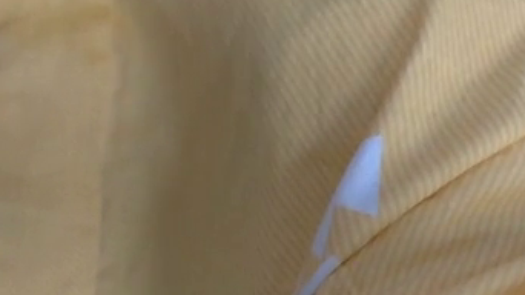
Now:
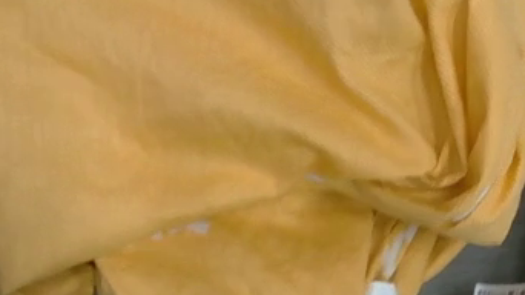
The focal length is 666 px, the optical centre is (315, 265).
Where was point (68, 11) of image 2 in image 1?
out of view
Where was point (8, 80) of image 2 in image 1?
out of view
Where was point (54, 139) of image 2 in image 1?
out of view
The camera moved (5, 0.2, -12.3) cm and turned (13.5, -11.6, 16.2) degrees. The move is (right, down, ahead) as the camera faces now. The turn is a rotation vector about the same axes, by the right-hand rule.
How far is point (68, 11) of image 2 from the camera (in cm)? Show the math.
Same point in image 1: out of view, so can't triangulate
Estimated depth ≈ 31.9 cm
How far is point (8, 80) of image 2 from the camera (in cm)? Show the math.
Same point in image 1: out of view, so can't triangulate
Estimated depth ≈ 32.0 cm
